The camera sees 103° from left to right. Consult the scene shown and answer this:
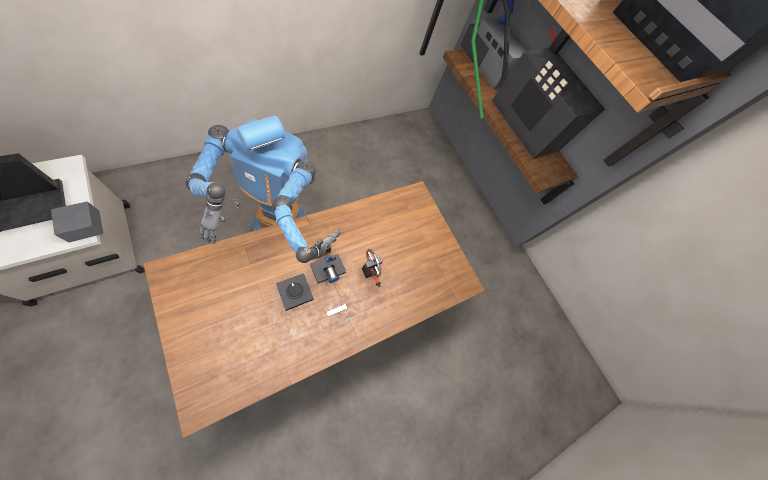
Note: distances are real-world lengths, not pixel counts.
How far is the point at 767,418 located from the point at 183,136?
491.9cm

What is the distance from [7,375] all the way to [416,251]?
293.0 cm

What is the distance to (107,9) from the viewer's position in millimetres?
1826

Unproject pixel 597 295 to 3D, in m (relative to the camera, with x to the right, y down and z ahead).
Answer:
(1.981, 0.515, 2.832)

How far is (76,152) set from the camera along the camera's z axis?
2.516 metres

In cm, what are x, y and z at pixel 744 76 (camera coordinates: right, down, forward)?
(172.7, -78.3, 146.2)

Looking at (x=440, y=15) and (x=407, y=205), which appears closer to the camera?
(x=407, y=205)

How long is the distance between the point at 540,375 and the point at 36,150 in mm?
4653

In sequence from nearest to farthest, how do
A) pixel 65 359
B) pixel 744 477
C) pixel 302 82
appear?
pixel 744 477, pixel 65 359, pixel 302 82

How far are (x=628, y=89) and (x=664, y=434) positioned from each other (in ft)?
8.316

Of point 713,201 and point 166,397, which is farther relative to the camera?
point 166,397

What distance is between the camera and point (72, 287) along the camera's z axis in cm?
236.2

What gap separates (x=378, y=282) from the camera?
78.14 inches

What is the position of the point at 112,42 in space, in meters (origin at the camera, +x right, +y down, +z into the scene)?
(-1.758, -1.279, 1.976)

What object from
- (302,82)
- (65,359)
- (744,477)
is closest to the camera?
(744,477)

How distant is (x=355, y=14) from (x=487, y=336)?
10.071ft

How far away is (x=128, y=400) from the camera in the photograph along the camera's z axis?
2.163m

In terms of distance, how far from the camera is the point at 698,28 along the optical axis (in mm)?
1345

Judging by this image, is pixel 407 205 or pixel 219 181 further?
pixel 219 181

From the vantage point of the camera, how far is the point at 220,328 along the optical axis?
1.775 metres

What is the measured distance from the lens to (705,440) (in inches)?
81.14

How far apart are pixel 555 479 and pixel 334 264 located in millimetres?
2406

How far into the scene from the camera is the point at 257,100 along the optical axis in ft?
9.255
